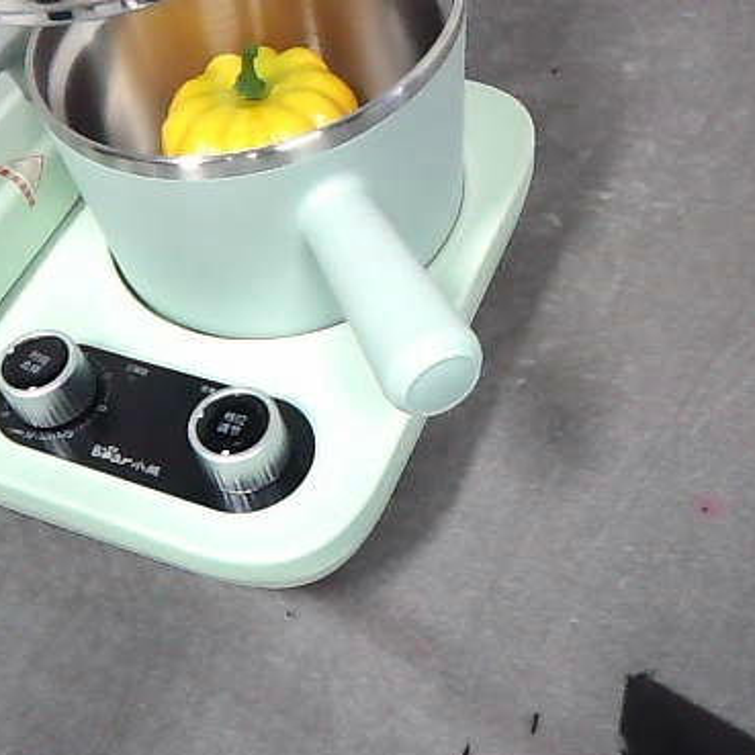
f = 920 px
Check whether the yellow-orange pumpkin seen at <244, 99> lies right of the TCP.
no

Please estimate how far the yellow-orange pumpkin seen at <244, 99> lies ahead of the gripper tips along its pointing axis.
0.288 m

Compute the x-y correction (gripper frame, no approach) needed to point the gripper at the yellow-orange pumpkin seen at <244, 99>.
left by 0.022 m; up by 0.083 m

